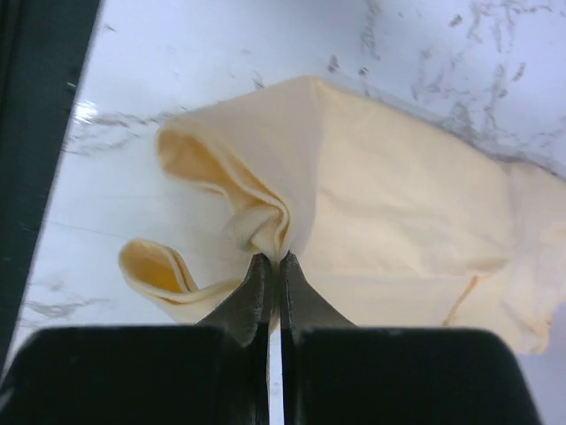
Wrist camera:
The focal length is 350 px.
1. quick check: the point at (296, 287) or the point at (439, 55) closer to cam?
point at (296, 287)
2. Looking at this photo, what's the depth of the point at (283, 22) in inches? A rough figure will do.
8
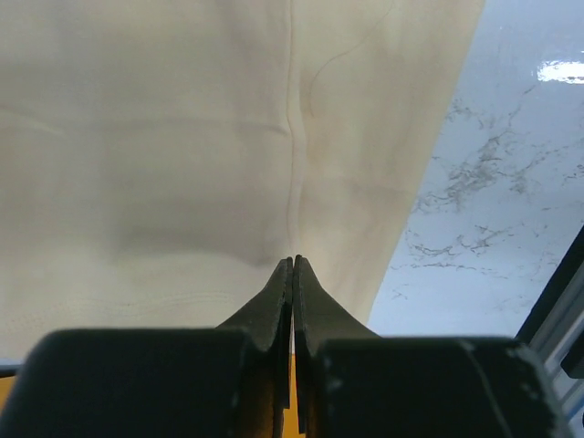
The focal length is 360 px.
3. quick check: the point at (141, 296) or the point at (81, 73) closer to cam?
point at (81, 73)
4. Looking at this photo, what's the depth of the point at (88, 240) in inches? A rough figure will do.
7
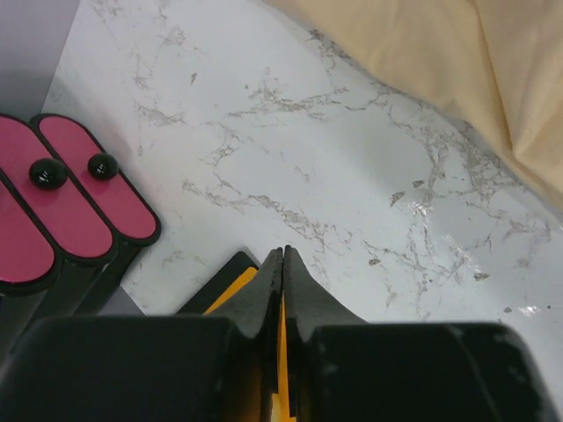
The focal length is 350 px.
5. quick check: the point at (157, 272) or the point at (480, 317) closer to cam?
point at (480, 317)
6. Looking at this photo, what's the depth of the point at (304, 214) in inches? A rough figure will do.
13
